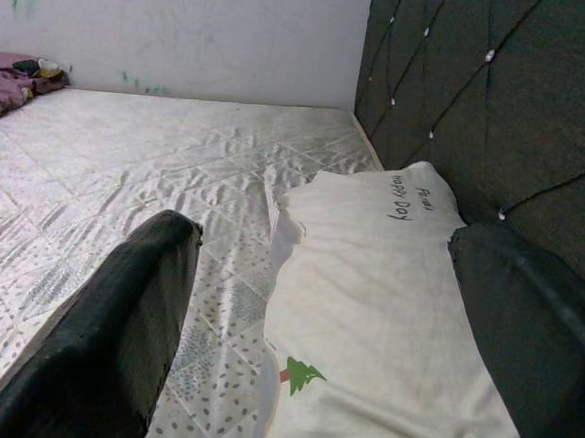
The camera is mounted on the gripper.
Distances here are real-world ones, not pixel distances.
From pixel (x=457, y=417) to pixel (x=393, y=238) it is 22.1 centimeters.
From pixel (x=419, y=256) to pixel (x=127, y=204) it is 61.7 centimeters.
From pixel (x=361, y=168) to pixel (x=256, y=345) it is 63.8 centimeters.
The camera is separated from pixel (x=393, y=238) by 48.3 centimeters.
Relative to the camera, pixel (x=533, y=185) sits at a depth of 47.9 centimeters.
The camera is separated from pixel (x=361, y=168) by 105.0 centimeters.
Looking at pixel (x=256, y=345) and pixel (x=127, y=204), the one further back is pixel (x=127, y=204).
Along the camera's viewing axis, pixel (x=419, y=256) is 45.3 centimeters out.
